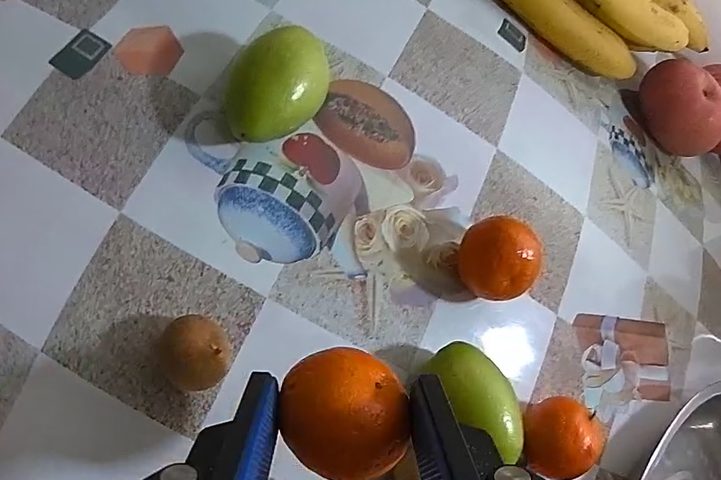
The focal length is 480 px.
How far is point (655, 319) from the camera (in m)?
0.255
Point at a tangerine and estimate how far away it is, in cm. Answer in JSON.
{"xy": [563, 438], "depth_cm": 17.8}
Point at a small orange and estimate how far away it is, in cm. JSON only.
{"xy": [502, 253], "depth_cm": 18.7}
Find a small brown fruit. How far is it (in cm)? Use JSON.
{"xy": [193, 349], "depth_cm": 15.0}
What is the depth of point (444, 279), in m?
0.211
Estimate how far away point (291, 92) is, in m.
0.173
